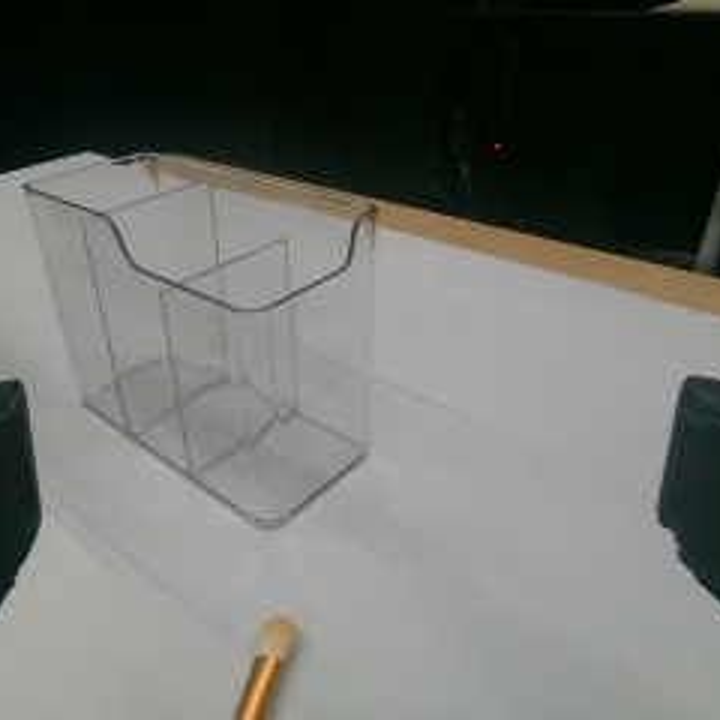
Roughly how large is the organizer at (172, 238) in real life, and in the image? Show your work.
Physical size ≈ 12.9 cm
Edges: (199, 163), (199, 487)
Size in the image = 487 - 163 = 324 px
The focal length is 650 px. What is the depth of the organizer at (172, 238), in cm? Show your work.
Depth = focal length * physical size / size in the image = 650 * 12.9 / 324 = 25.9 cm
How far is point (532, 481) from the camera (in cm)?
24.6
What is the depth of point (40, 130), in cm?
87.9
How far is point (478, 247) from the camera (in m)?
0.486
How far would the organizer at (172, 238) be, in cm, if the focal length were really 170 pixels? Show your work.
Depth = focal length * physical size / size in the image = 170 * 12.9 / 324 = 6.8 cm
